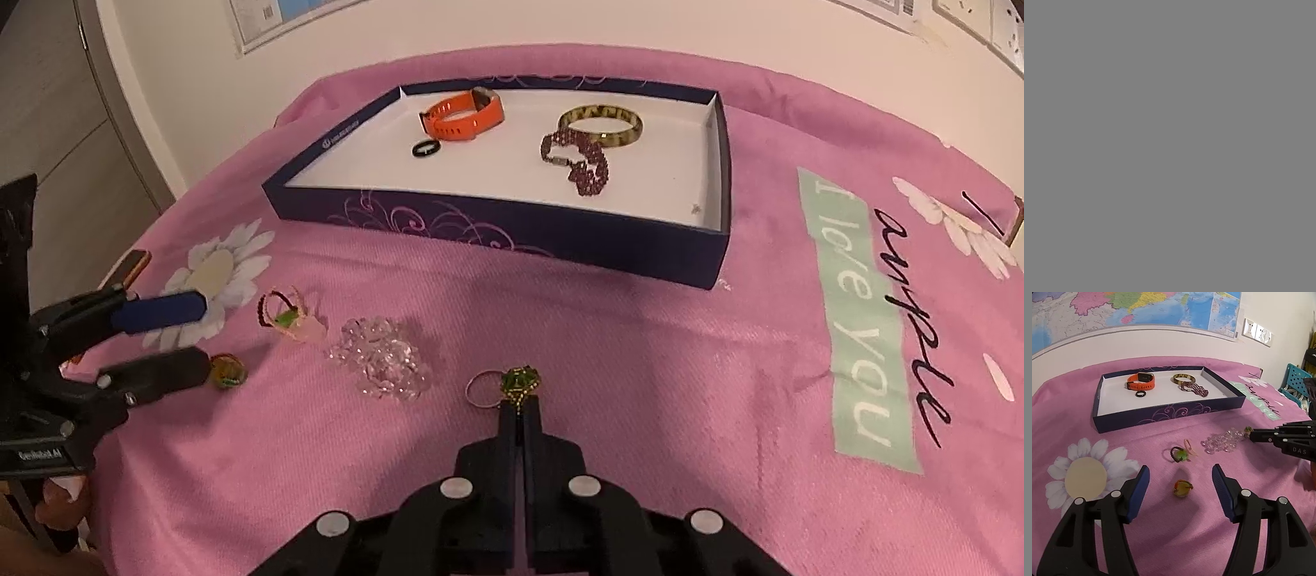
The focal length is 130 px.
How far back from the lens is the green bead @ (1178, 454)?
I'd estimate 0.168 m.

Find the distance between the shallow navy box @ (1171, 414) and the camera.
Close to 0.219 m.

The surface at (1221, 339) or the surface at (1072, 448): which one is nearer the camera?
Pretty sure it's the surface at (1072, 448).

